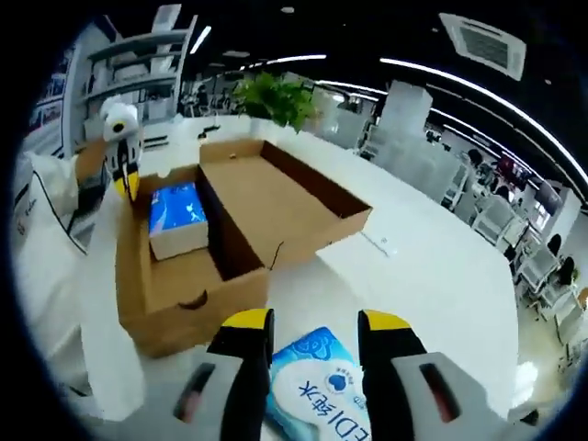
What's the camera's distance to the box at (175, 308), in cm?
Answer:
Approximately 12.0 cm.
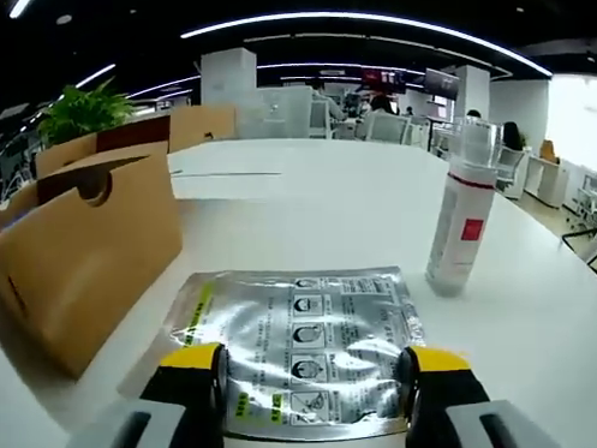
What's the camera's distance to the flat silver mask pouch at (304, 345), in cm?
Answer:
Approximately 11.8 cm.
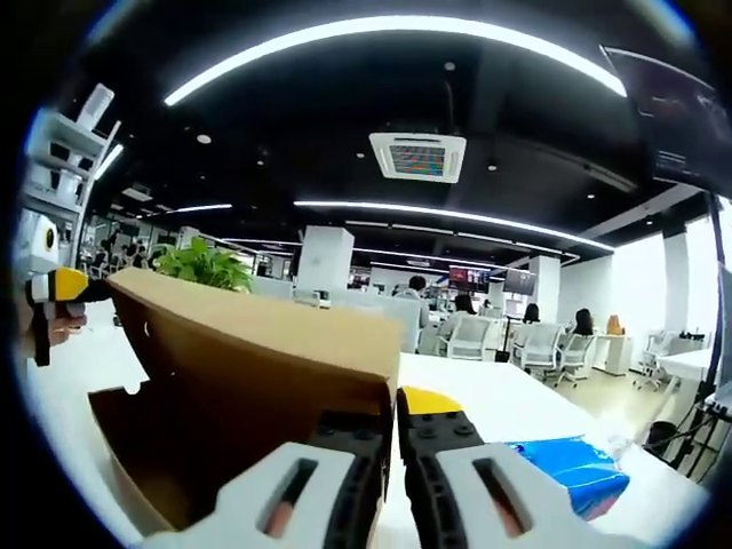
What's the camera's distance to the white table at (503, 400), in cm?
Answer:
Approximately 53.3 cm.
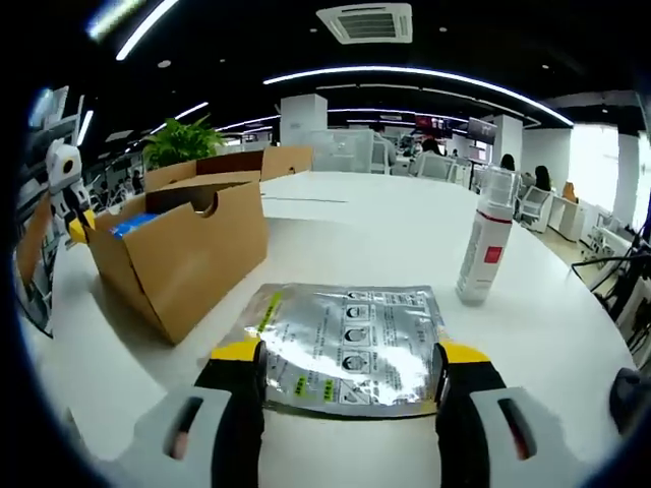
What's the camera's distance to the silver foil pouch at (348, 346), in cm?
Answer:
Approximately 13.1 cm.
